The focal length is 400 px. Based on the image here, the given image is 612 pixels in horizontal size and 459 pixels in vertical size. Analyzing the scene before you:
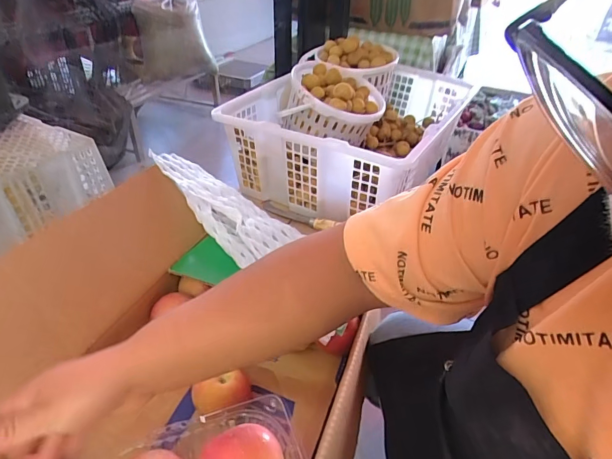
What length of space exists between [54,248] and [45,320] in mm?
93

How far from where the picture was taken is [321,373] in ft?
1.82

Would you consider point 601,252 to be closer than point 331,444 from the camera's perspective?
Yes

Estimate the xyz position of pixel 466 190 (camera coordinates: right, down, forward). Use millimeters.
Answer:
(109, -26, 273)

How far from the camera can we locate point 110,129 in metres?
1.42

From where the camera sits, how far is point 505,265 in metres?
0.27

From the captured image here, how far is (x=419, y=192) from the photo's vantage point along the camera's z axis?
30.8cm

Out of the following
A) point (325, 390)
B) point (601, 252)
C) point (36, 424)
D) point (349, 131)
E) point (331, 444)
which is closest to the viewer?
point (601, 252)

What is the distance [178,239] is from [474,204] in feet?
1.62

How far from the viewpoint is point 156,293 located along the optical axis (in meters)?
0.58

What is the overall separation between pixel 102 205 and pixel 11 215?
181mm

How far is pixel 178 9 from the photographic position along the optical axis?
6.483ft

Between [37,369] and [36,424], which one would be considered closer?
[36,424]

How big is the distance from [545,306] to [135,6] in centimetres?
194.2

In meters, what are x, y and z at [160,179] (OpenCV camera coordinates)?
(-0.232, -0.080, 0.638)

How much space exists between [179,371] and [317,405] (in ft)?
0.87

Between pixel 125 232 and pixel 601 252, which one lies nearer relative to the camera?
pixel 601 252

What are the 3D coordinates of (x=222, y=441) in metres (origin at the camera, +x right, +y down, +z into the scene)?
(-0.070, 0.178, 0.338)

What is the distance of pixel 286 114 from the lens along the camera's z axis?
2.227ft

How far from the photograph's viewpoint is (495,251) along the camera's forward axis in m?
0.27

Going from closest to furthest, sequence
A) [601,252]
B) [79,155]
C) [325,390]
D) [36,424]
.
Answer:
[601,252]
[36,424]
[325,390]
[79,155]

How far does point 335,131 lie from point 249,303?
41.4cm

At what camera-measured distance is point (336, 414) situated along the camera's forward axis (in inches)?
17.14
